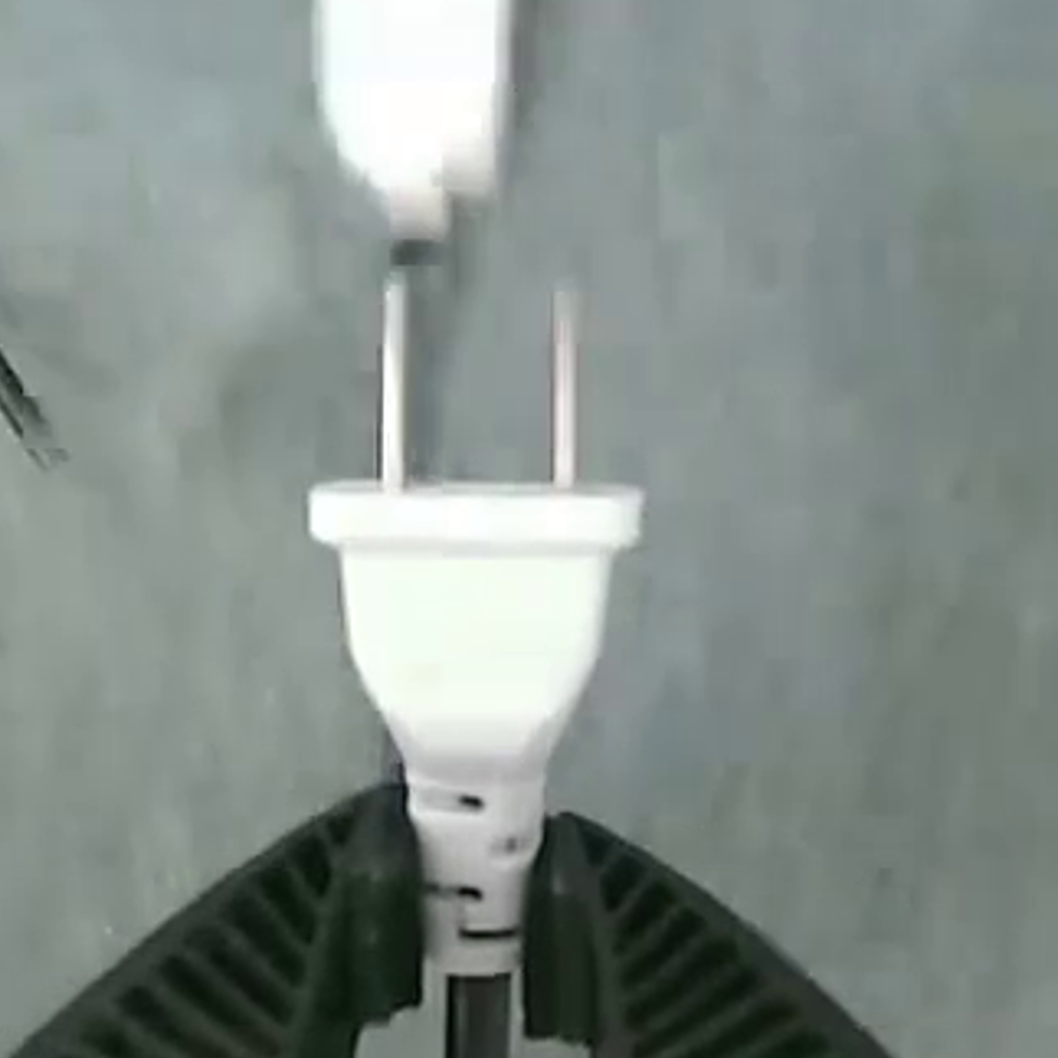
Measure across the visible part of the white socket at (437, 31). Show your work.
Real span ≈ 3.2 cm
Edge pixels: (316, 31), (509, 31)
Span in pixels = 509 − 316 = 193 px
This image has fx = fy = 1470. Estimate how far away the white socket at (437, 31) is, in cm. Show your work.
Distance from the camera = focal length × real span ÷ span in pixels = 1470 × 3.2 ÷ 193 = 24.4 cm
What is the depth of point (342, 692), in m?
0.27
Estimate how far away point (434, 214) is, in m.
0.27
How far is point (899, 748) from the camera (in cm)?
28.8
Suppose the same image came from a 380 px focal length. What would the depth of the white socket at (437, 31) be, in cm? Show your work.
Distance from the camera = focal length × real span ÷ span in pixels = 380 × 3.2 ÷ 193 = 6.3 cm
